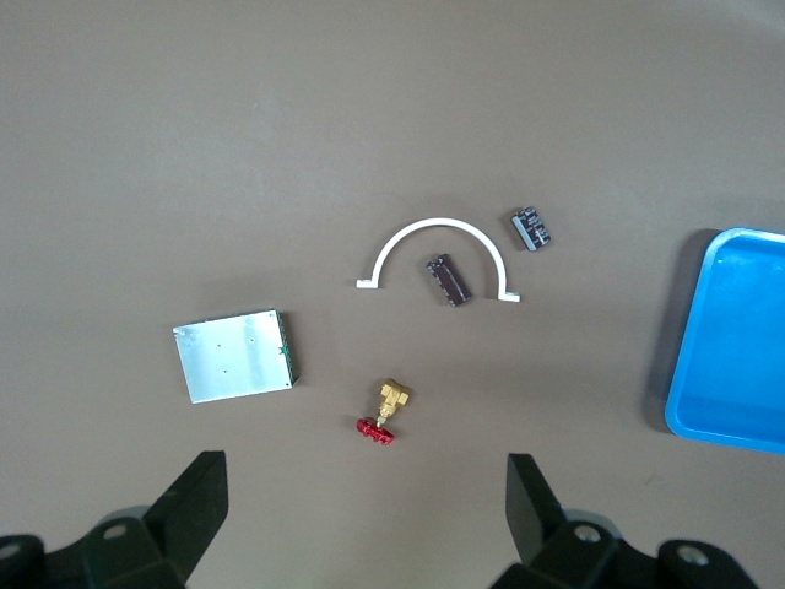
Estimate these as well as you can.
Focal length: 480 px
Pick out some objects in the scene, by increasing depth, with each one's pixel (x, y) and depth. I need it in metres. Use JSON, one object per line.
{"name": "black terminal block", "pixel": [528, 222], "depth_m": 0.558}
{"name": "black terminal block", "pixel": [442, 269], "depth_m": 0.571}
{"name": "white curved handle", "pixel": [503, 295], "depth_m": 0.573}
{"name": "silver metal box", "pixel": [243, 355], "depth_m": 0.578}
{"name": "brass valve", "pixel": [394, 395], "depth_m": 0.597}
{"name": "blue plastic tray", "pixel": [727, 385], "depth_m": 0.605}

